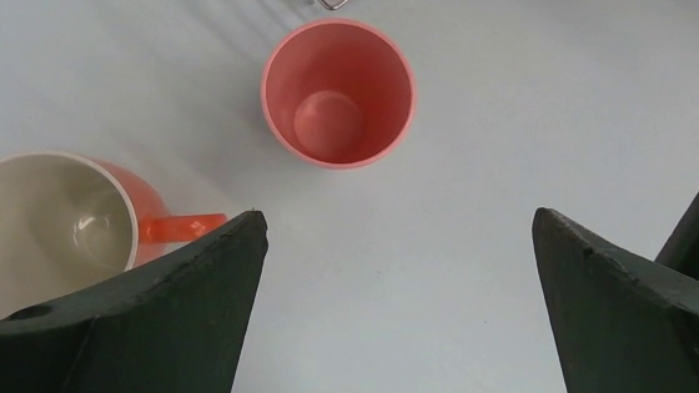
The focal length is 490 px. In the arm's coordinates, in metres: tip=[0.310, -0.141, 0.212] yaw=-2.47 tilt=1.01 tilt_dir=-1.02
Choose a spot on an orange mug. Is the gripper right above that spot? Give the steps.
Orange mug: at (69, 223)
Spot straight below the gripper: (348, 222)
Offset right in the picture ≈ -0.176 m
Offset up in the picture ≈ -0.001 m
Picture right, in the arm's axes = (cos(yaw), sin(yaw)) = (cos(-2.47), sin(-2.47)) = (-0.783, -0.622)
Picture up, in the arm's axes = (-sin(yaw), cos(yaw)) = (0.622, -0.783)
Move = offset right × picture right + offset up × picture up = -0.176 × (-0.783, -0.622) + (-0.001) × (0.622, -0.783) = (0.137, 0.110) m
New position = tip + move = (0.310, -0.141) + (0.137, 0.110) = (0.447, -0.031) m
Distance to move = √(0.137² + 0.110²) = 0.176 m
Lined up (within 0.02 m)? 0.176 ≥ 0.02, so no
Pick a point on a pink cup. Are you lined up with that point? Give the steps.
Pink cup: at (337, 92)
Spot straight below the gripper: (348, 222)
Offset right in the picture ≈ -0.009 m
Offset up in the picture ≈ 0.091 m
Picture right, in the arm's axes = (cos(yaw), sin(yaw)) = (cos(-2.47), sin(-2.47)) = (-0.783, -0.622)
Picture up, in the arm's axes = (-sin(yaw), cos(yaw)) = (0.622, -0.783)
Move = offset right × picture right + offset up × picture up = -0.009 × (-0.783, -0.622) + 0.091 × (0.622, -0.783) = (0.064, -0.066) m
New position = tip + move = (0.310, -0.141) + (0.064, -0.066) = (0.374, -0.207) m
Distance to move = √(0.064² + (-0.066)²) = 0.092 m
Lined up (within 0.02 m)? 0.092 ≥ 0.02, so no
